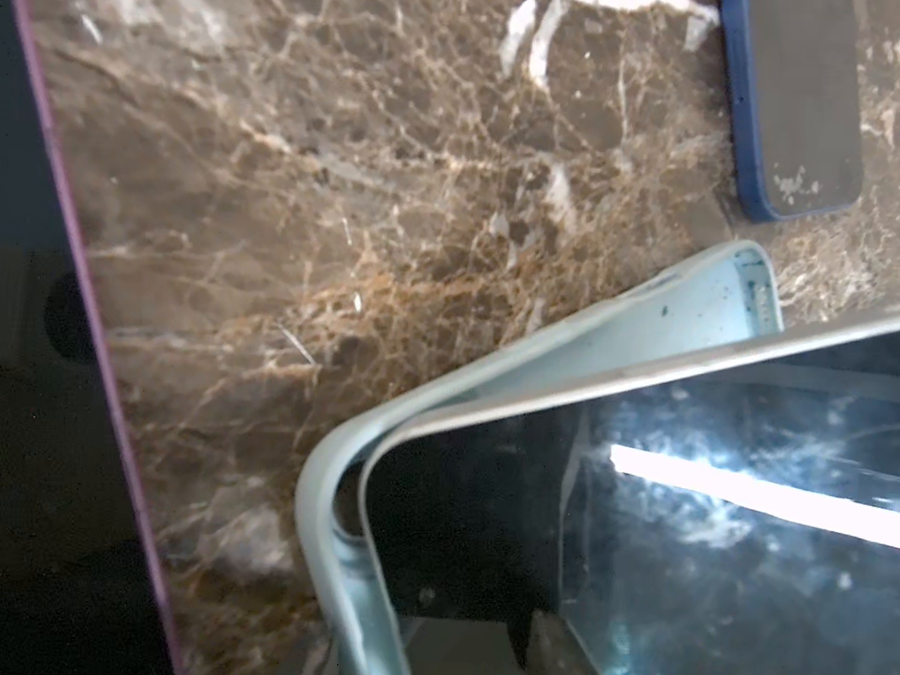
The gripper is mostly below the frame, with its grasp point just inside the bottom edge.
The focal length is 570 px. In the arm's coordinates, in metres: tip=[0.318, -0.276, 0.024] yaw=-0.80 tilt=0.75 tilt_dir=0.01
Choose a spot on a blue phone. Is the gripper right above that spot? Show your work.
Blue phone: pixel (786, 25)
Where the gripper would land: (428, 659)
Offset right in the image ≈ 0.133 m
Offset up in the image ≈ 0.143 m
Image right, in the arm's axes = (cos(yaw), sin(yaw)) = (cos(-0.80), sin(-0.80)) = (0.697, -0.717)
Image up, in the arm's axes = (-sin(yaw), cos(yaw)) = (0.717, 0.697)
Move = offset right × image right + offset up × image up = 0.133 × (0.697, -0.717) + 0.143 × (0.717, 0.697) = (0.195, 0.004) m
Target = tip + move = (0.318, -0.276) + (0.195, 0.004) = (0.513, -0.272) m
Length of the move = √(0.195² + 0.004²) = 0.195 m
Lined up (within 0.02 m)? 0.195 ≥ 0.02, so no
